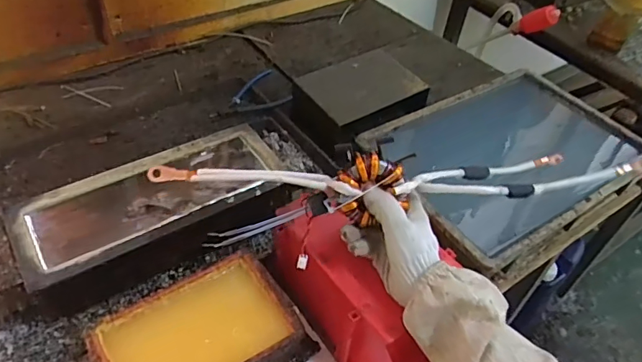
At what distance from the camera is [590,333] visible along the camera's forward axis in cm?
154.9

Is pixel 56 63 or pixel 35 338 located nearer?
pixel 35 338

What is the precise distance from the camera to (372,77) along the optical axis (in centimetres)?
86.1

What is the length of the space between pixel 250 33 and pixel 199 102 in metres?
0.304

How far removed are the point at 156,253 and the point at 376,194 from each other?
31.4cm

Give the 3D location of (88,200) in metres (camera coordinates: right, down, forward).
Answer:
(-0.294, 0.025, 0.608)

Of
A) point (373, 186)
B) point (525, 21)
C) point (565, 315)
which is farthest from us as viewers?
point (565, 315)

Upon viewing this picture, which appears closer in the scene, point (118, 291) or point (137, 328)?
point (137, 328)

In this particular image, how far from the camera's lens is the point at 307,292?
579 millimetres

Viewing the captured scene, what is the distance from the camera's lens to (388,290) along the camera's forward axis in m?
0.503

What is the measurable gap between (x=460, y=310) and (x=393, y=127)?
1.370 ft

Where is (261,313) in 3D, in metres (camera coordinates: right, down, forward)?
(-0.066, 0.147, 0.538)

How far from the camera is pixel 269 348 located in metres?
0.509

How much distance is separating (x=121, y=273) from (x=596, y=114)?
81.5cm

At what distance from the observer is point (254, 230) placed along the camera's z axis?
55.6cm

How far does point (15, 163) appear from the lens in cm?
74.2

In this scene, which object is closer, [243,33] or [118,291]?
[118,291]

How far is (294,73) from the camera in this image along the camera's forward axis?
103.4cm

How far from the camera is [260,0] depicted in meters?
1.157

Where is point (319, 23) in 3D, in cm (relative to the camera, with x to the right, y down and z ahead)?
(-0.3, -38.6, 118.7)

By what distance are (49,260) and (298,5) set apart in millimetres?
867

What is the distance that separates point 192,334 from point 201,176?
173 millimetres

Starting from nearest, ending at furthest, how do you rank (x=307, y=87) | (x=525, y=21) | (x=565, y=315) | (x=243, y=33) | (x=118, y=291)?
(x=118, y=291), (x=307, y=87), (x=243, y=33), (x=525, y=21), (x=565, y=315)
